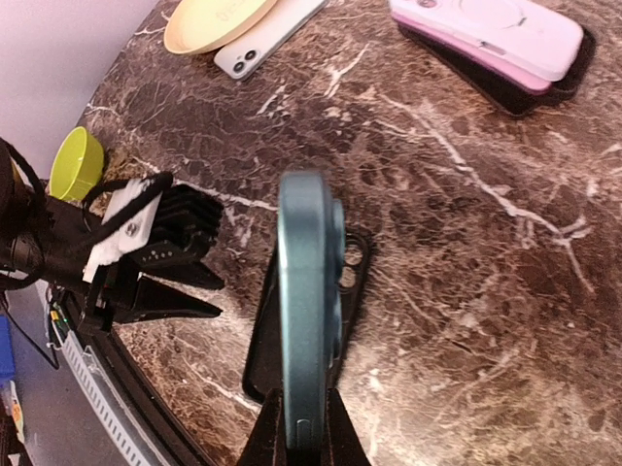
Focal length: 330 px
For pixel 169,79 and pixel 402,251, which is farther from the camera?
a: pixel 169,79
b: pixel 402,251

a

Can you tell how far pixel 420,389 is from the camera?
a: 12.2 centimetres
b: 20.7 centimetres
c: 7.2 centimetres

b

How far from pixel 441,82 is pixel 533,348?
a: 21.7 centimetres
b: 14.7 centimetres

a

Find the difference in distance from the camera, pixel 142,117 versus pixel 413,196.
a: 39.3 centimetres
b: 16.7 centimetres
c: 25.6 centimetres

b

